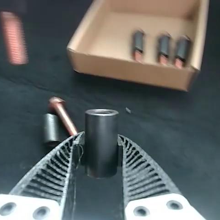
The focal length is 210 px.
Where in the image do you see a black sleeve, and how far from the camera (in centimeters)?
(52, 129), 23.3 centimeters

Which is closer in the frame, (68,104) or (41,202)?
(41,202)

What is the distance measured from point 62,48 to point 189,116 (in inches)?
8.02

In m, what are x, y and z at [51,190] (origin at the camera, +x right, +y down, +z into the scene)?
(-0.024, 0.033, 0.086)

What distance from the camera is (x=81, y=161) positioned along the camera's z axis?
12.3 cm

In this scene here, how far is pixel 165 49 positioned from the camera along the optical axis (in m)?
0.271

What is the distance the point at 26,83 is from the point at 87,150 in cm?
20.2

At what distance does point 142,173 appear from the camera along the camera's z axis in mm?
98

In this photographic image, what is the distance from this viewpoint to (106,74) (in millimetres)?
271

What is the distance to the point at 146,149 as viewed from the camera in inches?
9.09

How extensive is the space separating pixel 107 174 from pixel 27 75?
22.3 cm

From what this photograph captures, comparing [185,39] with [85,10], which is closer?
[185,39]

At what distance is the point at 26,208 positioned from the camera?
0.237 feet

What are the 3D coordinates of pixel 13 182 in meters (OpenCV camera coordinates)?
(-0.102, 0.077, 0.220)

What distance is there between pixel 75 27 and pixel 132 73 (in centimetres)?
15.0

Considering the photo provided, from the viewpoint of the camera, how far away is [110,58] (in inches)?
9.61

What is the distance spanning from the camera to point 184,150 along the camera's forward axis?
0.229 m

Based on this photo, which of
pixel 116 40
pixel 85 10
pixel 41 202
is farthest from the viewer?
pixel 85 10
